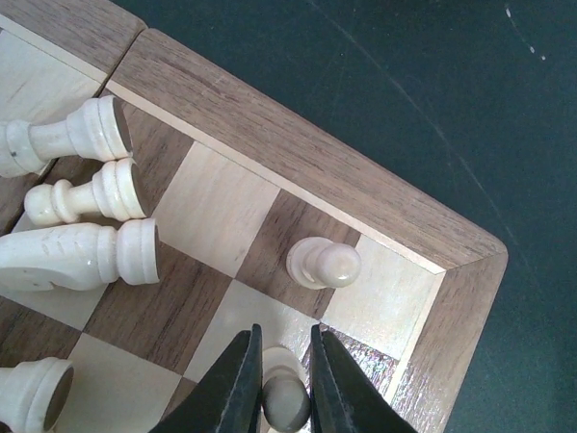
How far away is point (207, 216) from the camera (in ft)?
0.361

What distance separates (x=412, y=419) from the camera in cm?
12.0

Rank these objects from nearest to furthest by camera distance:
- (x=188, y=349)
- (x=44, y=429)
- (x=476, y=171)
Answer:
(x=44, y=429)
(x=188, y=349)
(x=476, y=171)

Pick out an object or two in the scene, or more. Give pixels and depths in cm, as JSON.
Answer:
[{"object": "cream pawn", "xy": [285, 403], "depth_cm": 8.3}]

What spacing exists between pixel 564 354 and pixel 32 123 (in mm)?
219

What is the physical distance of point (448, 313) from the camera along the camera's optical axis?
126 mm

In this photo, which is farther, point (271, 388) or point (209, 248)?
point (209, 248)

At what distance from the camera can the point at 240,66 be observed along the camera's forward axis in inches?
5.61

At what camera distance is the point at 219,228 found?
0.363ft

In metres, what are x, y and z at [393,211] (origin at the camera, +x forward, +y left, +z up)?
(0.124, -0.034, 0.002)

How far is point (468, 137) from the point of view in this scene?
163 millimetres

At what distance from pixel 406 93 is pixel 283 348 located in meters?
0.114

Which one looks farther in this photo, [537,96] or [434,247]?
[537,96]

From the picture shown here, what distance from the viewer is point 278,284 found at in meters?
0.113

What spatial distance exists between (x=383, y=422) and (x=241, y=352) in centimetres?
3.2

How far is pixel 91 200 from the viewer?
0.302ft

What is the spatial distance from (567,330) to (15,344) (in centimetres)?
20.7

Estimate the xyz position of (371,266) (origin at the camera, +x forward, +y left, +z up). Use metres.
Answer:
(0.121, -0.026, -0.016)
